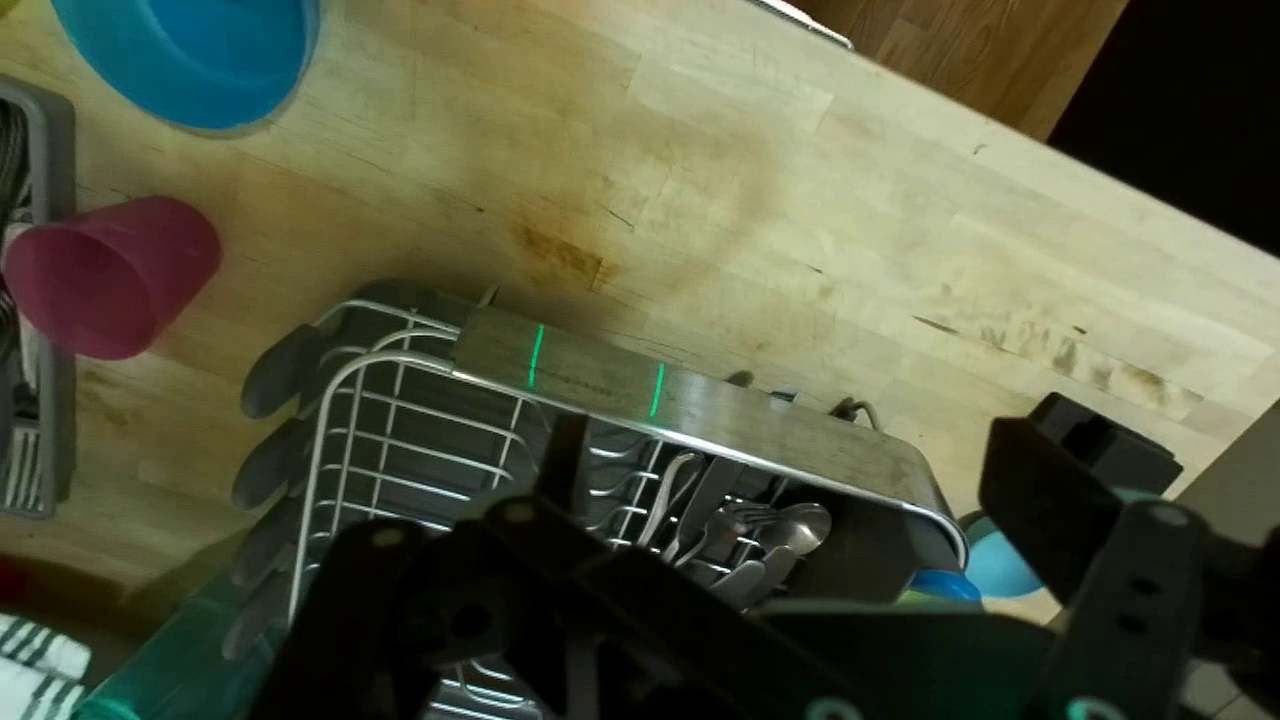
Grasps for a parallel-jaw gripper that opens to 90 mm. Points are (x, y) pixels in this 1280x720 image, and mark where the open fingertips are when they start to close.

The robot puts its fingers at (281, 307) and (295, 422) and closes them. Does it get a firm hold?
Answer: Yes

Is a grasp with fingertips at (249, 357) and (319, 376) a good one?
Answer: Yes

